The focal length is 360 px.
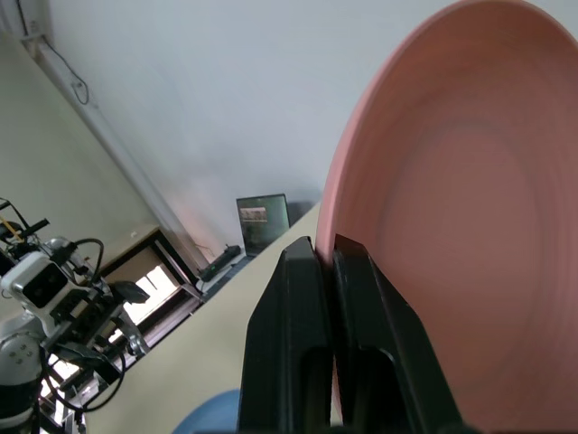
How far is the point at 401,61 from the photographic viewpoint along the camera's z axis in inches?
3.74

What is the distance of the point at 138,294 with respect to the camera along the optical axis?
14.99 inches

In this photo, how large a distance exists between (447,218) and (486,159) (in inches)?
1.40

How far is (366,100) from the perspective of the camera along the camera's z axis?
0.279 ft

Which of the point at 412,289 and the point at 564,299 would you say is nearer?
the point at 412,289

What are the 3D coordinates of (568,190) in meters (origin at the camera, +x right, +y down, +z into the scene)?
(0.132, -0.013, 0.164)

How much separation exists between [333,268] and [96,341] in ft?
1.234

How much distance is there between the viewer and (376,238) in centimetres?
12.0

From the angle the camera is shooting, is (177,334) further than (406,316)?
Yes

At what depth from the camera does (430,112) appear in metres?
0.132

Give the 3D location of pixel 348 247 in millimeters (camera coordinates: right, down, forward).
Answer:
(14, 7, 81)

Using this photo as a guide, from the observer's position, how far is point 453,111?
5.49 inches

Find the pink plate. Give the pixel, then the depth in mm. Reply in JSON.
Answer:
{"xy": [451, 226], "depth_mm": 141}

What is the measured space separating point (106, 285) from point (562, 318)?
0.389 meters

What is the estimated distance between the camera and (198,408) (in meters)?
0.497

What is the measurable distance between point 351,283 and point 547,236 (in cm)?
14.9

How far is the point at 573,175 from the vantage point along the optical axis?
0.161m

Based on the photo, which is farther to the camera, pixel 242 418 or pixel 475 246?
pixel 475 246
